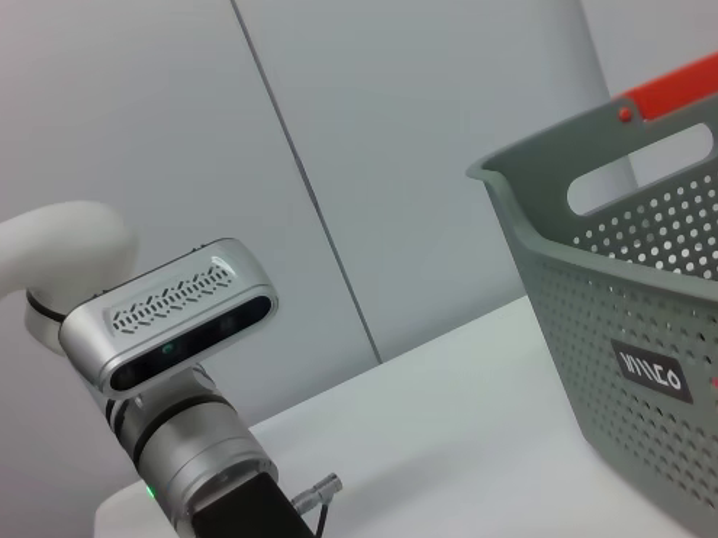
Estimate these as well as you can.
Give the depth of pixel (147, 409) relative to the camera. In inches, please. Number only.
17.6
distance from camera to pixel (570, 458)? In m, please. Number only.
0.535
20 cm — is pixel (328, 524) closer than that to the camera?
no
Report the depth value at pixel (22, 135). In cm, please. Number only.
71.2
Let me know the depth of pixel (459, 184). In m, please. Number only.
0.815
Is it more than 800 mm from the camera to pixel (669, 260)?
no
